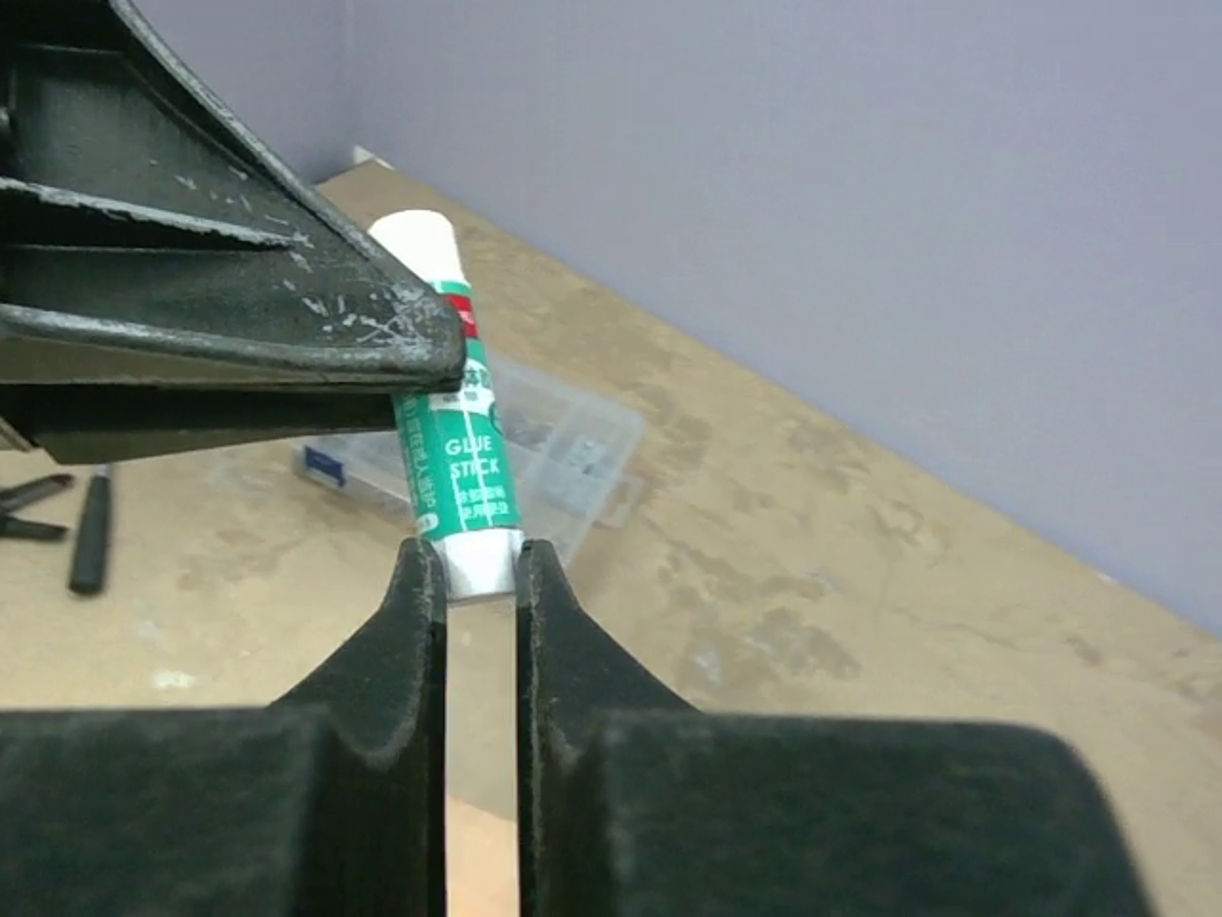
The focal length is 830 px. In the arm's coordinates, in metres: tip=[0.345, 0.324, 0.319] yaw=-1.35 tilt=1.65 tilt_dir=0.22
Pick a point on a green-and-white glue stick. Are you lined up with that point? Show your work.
Green-and-white glue stick: at (459, 478)
Where the gripper would land, going straight down: (484, 616)
Error right in the image ≈ -0.006 m
Error up in the image ≈ 0.014 m
Image right, in the arm's axes = (cos(yaw), sin(yaw)) = (cos(-1.35), sin(-1.35)) = (0.219, -0.976)
Image up, in the arm's axes = (-sin(yaw), cos(yaw)) = (0.976, 0.219)
Move = error right × image right + error up × image up = -0.006 × (0.219, -0.976) + 0.014 × (0.976, 0.219) = (0.012, 0.009) m
Goal = tip + move = (0.345, 0.324) + (0.012, 0.009) = (0.357, 0.333) m
Distance to move = √(0.012² + 0.009²) = 0.015 m
Lined up (within 0.02 m)? 0.015 < 0.02, so yes
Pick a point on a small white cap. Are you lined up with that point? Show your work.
Small white cap: at (415, 234)
Where the gripper would land, going straight down: (484, 616)
Error right in the image ≈ -0.016 m
Error up in the image ≈ 0.050 m
Image right, in the arm's axes = (cos(yaw), sin(yaw)) = (cos(-1.35), sin(-1.35)) = (0.219, -0.976)
Image up, in the arm's axes = (-sin(yaw), cos(yaw)) = (0.976, 0.219)
Move = error right × image right + error up × image up = -0.016 × (0.219, -0.976) + 0.050 × (0.976, 0.219) = (0.045, 0.027) m
Goal = tip + move = (0.345, 0.324) + (0.045, 0.027) = (0.390, 0.351) m
Distance to move = √(0.045² + 0.027²) = 0.052 m
Lined up (within 0.02 m)? 0.052 ≥ 0.02, so no
